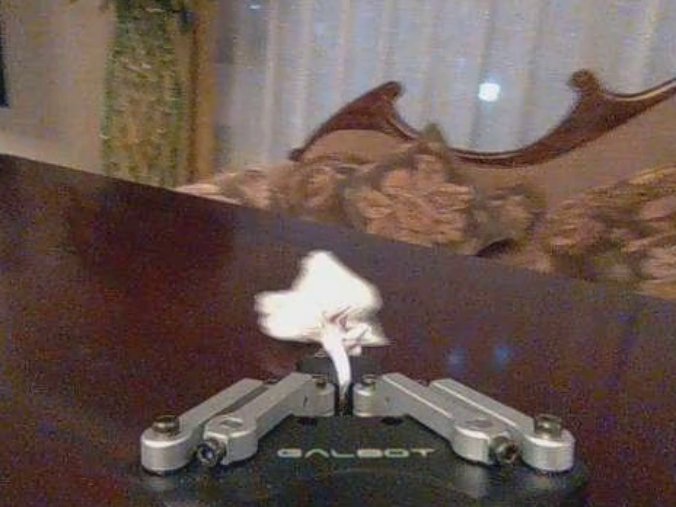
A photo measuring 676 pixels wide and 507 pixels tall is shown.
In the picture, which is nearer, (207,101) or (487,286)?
(487,286)

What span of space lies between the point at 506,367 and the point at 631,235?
45.62 inches

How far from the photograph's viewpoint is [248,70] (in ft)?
8.868

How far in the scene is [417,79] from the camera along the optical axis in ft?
7.867

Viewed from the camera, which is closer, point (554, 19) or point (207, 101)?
point (554, 19)

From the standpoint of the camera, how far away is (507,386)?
33.3 centimetres

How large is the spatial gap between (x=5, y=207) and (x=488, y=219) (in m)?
1.149

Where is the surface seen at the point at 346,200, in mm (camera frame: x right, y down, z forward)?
(21, -149, 1584)

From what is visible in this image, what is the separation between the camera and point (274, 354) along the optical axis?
34.7cm

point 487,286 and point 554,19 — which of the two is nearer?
point 487,286

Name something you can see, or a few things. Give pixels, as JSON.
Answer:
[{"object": "white paper wad", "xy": [322, 302]}]

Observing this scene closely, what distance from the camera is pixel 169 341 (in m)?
0.353

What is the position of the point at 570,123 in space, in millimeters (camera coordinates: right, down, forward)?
(664, -375, 1651)

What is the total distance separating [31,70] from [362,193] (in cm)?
190.3

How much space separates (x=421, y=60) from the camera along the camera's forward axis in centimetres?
236.6

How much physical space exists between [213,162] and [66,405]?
2.738 metres

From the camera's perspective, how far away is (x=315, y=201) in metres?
1.677

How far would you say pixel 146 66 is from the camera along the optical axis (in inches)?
81.64
